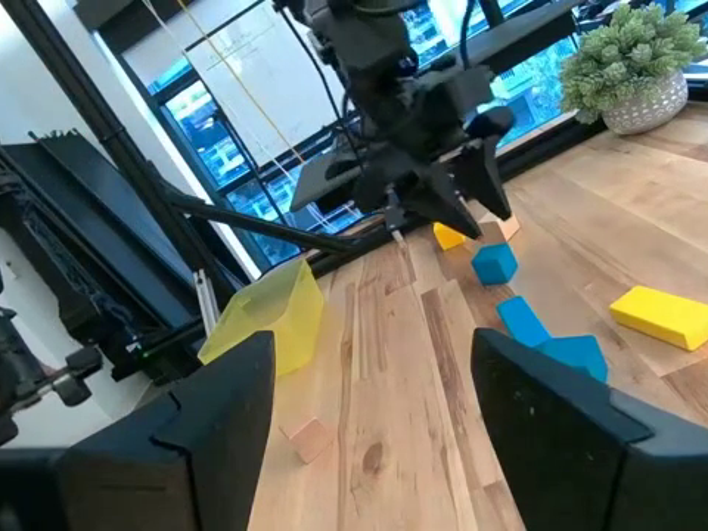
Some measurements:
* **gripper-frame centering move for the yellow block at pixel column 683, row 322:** 20.8 cm to the right, 8.1 cm down
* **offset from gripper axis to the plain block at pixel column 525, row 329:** 13.9 cm to the right, 12.1 cm down
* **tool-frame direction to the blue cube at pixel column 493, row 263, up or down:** down
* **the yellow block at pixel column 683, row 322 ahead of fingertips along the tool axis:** 17.2 cm
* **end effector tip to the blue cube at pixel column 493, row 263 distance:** 38.8 cm
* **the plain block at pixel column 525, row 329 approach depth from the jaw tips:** 23.7 cm
